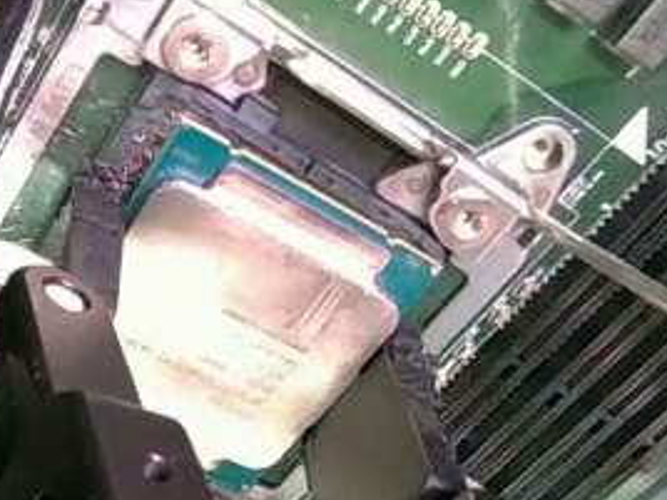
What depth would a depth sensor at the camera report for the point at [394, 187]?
0.149 metres
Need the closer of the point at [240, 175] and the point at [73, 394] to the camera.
The point at [73, 394]
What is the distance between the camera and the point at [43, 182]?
0.142 metres
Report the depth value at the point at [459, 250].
0.152 metres
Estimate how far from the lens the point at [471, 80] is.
0.146 metres
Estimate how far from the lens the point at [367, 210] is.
0.148 metres
